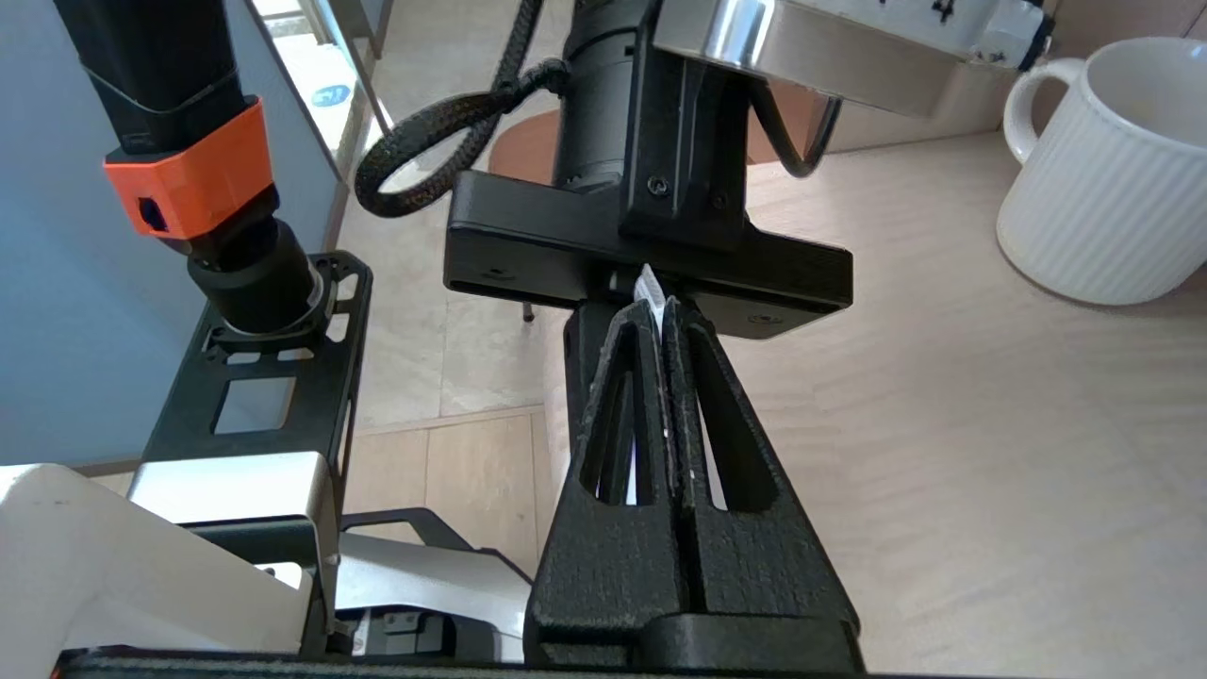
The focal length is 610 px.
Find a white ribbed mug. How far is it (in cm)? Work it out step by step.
Pixel: (1104, 178)
Edges: (1101, 47), (1101, 305)
Size in the image = 305 - 47 = 258 px
Actual size ≈ 12.3 cm
Depth = focal length × actual size / size in the image = 610 × 12.3 / 258 = 29.1 cm
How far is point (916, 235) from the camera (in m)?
0.36
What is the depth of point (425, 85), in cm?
206.0
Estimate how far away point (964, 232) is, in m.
0.35
